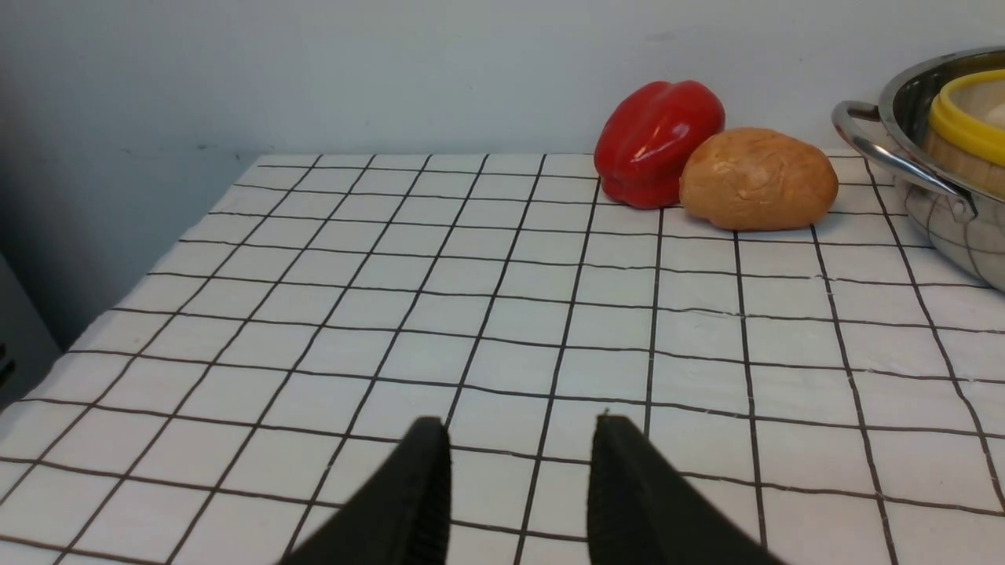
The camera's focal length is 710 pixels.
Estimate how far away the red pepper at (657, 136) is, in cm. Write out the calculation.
Real size ≈ 9.2 cm
Edge pixels: (618, 201), (692, 81)
Size in the image = √((692 − 618)² + (201 − 81)²) = 141 px
Depth = focal length × real size ÷ size in the image = 710 × 9.2 ÷ 141 = 46.3 cm
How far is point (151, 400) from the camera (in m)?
0.356
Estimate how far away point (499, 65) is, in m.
0.539
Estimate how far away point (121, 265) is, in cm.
70.8
